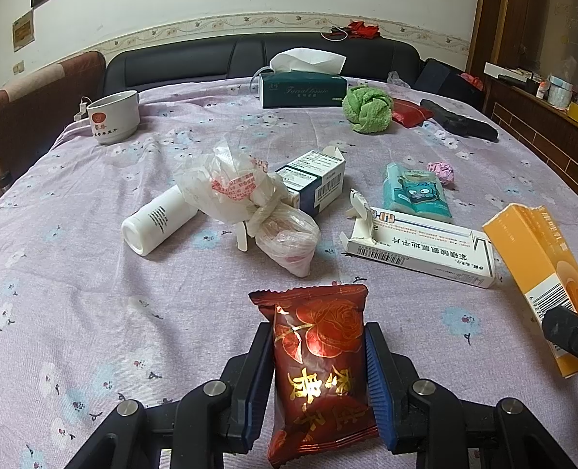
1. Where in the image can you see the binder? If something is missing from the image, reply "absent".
absent
2. How far is the spot at x=273, y=52 away from the dark red foil snack packet at pixel x=319, y=370? (in centimetres) Leave out the unit. If something is missing from the image, reply "absent".
154.7
3. Let me know the depth of the spot at x=537, y=71. (in centimetres) Leave out the unit.
87.9
